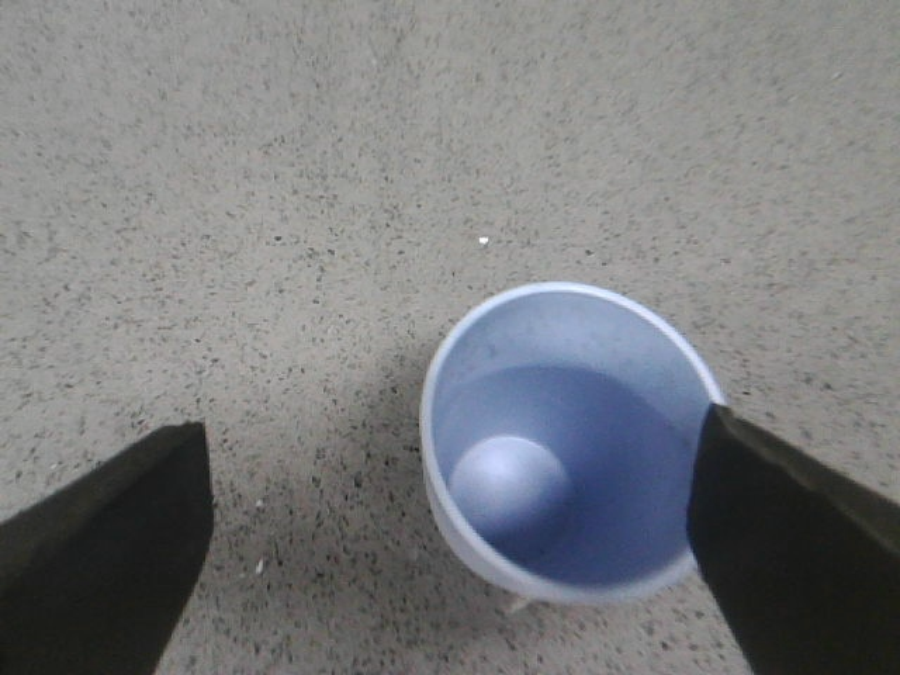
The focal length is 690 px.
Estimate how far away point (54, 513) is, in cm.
7.5
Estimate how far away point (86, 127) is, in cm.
33.5
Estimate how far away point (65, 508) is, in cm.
7.7
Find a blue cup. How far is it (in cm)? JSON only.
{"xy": [567, 400], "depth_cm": 24.5}
